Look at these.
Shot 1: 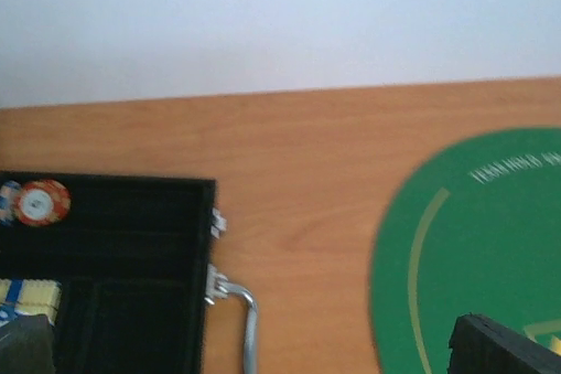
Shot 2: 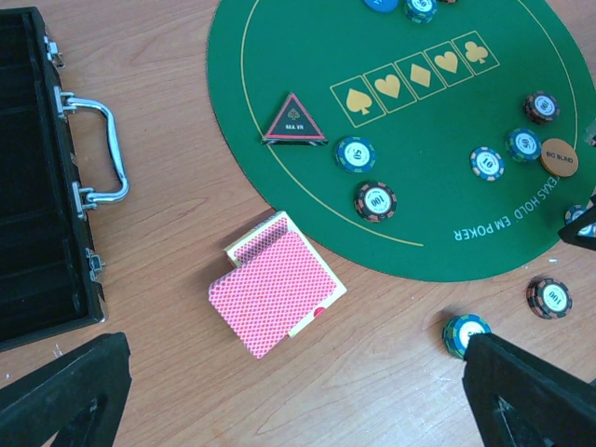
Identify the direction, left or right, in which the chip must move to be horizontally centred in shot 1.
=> Right.
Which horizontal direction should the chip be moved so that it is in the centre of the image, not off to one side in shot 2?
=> Left.
